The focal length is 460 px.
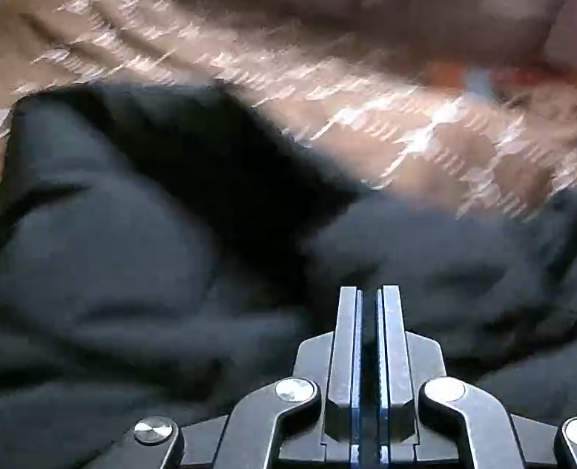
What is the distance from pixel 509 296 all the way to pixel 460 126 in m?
0.276

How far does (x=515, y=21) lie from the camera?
962 mm

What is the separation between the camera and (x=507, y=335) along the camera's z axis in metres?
0.188

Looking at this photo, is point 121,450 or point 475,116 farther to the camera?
point 475,116

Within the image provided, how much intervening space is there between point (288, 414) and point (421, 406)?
0.080ft

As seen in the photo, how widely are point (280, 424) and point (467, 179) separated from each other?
1.178 feet

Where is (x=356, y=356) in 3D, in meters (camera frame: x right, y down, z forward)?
(0.014, 0.026, 0.092)

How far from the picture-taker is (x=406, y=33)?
0.901 metres

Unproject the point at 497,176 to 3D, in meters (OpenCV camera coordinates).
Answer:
(0.194, -0.052, 0.391)

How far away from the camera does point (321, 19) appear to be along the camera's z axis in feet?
2.656

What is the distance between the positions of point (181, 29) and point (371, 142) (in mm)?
343

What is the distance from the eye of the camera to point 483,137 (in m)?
0.416

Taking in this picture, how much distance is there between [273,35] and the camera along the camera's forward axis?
0.703 meters

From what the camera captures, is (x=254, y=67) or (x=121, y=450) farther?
(x=254, y=67)

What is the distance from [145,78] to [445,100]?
12.83 inches

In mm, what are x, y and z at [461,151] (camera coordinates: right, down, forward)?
(162, -77, 400)

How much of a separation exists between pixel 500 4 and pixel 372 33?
1.331 ft

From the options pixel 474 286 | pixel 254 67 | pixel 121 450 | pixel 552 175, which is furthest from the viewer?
pixel 254 67

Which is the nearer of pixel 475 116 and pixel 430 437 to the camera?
pixel 430 437

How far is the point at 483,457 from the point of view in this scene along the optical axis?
0.205 ft

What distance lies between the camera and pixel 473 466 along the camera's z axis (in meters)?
0.061

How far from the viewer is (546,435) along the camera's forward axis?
6.8 centimetres

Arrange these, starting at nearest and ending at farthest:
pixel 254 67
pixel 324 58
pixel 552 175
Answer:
pixel 552 175, pixel 254 67, pixel 324 58
